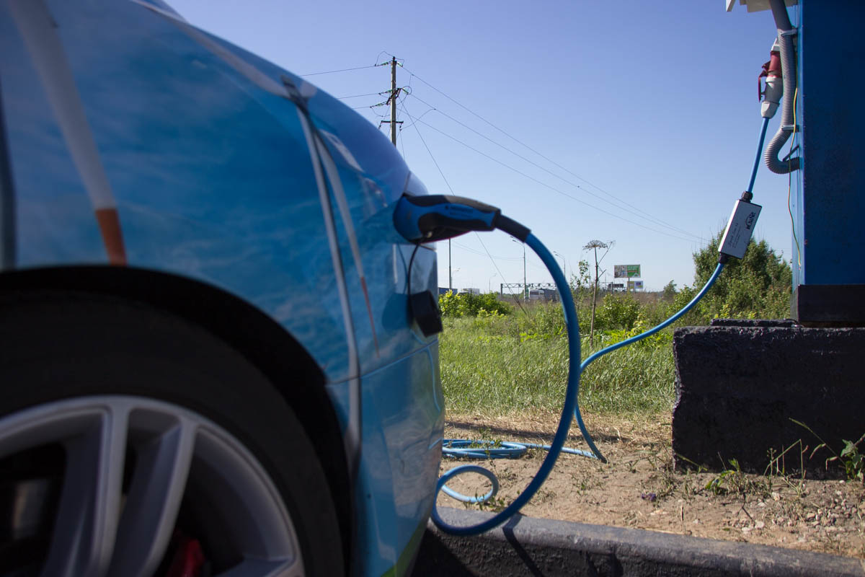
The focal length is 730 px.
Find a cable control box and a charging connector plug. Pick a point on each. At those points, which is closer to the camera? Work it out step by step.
Cable control box: pixel (739, 228), depth ≈ 238.9 cm
Charging connector plug: pixel (449, 219), depth ≈ 128.6 cm
Depths: 128.6 < 238.9
Closer: charging connector plug
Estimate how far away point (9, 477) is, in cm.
89.2
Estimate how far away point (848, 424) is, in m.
2.000
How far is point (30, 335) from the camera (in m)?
0.864
